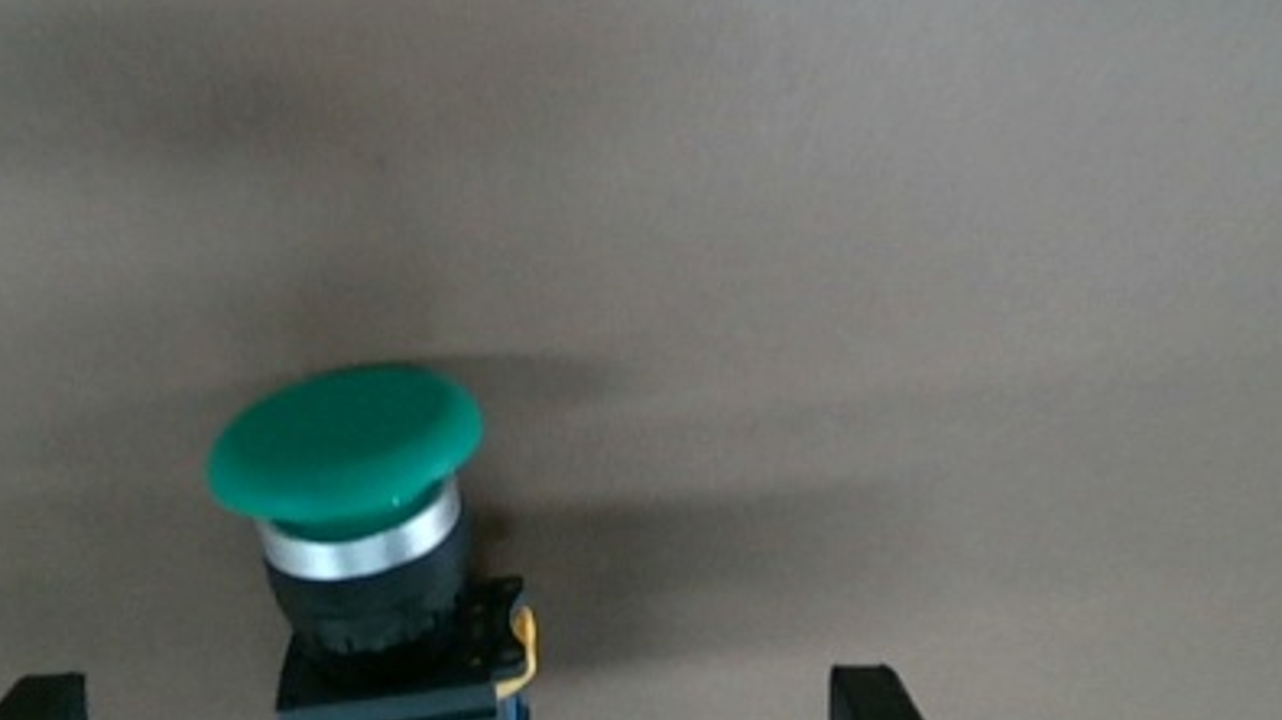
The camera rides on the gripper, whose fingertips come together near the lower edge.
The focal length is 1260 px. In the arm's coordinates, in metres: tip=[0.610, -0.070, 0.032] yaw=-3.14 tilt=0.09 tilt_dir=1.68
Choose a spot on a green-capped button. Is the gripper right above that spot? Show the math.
Green-capped button: at (335, 455)
Where the gripper would land: (466, 625)
Error right in the image ≈ -0.017 m
Error up in the image ≈ 0.028 m
Image right, in the arm's axes = (cos(yaw), sin(yaw)) = (cos(-3.14), sin(-3.14)) = (-1.000, -0.002)
Image up, in the arm's axes = (-sin(yaw), cos(yaw)) = (0.002, -1.000)
Move = error right * image right + error up * image up = -0.017 * (-1.000, -0.002) + 0.028 * (0.002, -1.000) = (0.017, -0.028) m
New position = tip + move = (0.610, -0.070) + (0.017, -0.028) = (0.627, -0.098) m
Distance to move = sqrt(0.017^2 + (-0.028)^2) = 0.033 m
Lined up (within 0.02 m)? 0.033 >= 0.02, so no
